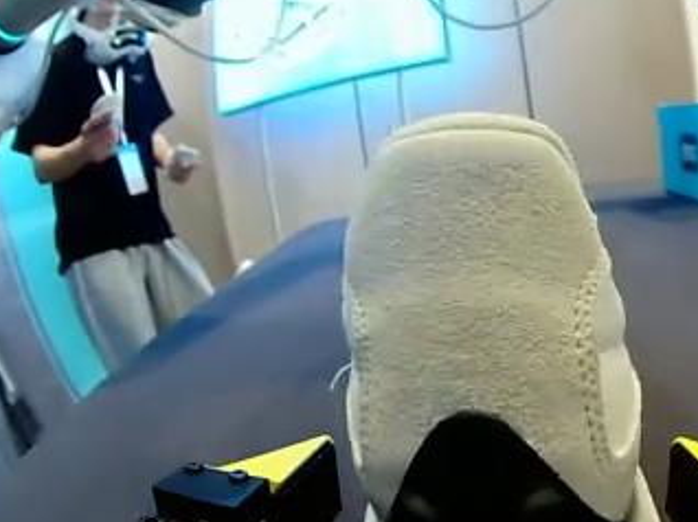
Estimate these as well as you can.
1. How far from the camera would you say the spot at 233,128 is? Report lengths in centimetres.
213.3 centimetres
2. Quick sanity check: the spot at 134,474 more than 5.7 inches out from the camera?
Yes
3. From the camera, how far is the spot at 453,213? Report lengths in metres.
0.071 metres
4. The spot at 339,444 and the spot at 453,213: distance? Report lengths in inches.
6.4 inches
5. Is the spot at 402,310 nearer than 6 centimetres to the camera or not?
No
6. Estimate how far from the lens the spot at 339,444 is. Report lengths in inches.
8.0 inches
